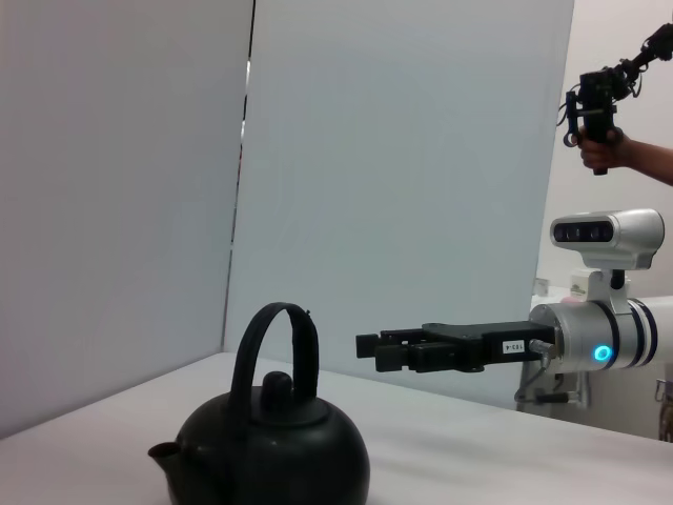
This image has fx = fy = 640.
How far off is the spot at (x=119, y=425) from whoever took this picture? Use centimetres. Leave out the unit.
59.8
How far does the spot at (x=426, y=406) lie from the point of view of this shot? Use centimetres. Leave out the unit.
74.8
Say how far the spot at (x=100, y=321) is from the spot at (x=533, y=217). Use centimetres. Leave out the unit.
49.1
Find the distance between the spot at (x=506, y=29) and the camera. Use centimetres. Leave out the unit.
74.3
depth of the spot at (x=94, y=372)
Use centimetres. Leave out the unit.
64.4
